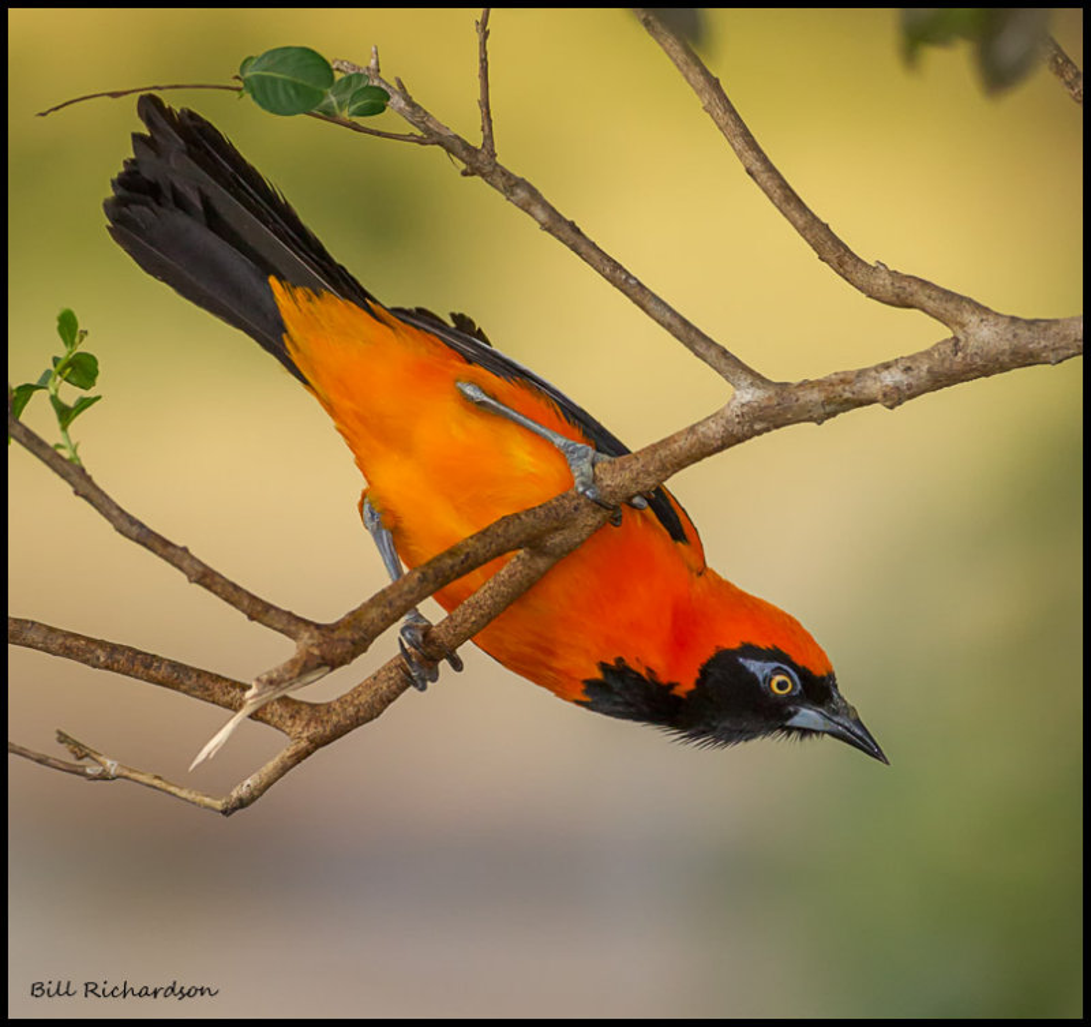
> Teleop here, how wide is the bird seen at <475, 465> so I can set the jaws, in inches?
It measures about 2.2 in.
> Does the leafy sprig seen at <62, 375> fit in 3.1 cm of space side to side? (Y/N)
Y.
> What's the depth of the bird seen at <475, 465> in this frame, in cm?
Looks like 43.0 cm.
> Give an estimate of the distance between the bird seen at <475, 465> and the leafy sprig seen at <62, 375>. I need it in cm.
Around 10.6 cm, point to point.
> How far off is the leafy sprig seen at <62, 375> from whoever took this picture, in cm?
Approximately 35.8 cm.
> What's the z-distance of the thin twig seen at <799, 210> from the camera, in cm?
Around 38.0 cm.
